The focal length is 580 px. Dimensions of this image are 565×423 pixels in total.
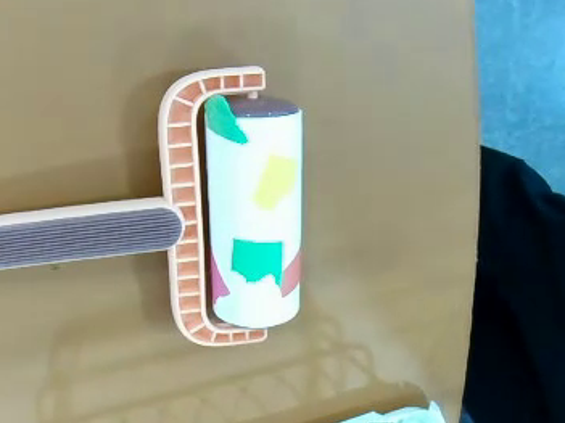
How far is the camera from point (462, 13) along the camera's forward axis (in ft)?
1.034

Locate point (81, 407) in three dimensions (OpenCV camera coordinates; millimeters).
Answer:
(-110, 108, 296)

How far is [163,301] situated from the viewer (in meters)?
0.297

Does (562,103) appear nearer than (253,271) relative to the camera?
No

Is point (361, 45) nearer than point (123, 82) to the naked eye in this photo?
No

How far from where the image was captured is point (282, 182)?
0.258 metres

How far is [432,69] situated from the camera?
1.044 ft

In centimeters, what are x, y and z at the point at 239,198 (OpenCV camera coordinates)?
(-1.9, -0.6, 25.7)

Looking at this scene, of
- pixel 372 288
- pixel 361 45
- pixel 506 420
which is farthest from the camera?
pixel 506 420

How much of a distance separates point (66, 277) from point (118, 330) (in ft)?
0.134

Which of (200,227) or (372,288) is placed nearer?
(200,227)

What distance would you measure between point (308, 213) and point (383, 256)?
0.059 meters

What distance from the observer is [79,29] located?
0.244 m

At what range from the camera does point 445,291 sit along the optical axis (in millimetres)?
368

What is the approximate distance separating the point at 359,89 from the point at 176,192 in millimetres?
113

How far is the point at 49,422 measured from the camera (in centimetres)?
29.1

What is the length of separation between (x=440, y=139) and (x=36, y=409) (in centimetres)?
27.5

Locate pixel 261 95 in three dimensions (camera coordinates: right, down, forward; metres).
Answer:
(-0.009, -0.057, 0.285)

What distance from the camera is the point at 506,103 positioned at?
1.379 m

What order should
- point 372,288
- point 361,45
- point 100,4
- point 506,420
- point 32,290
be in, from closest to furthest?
point 100,4 < point 32,290 < point 361,45 < point 372,288 < point 506,420

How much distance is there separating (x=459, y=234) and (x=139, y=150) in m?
0.204

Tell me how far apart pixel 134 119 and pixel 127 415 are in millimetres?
166

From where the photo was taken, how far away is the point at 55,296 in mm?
274
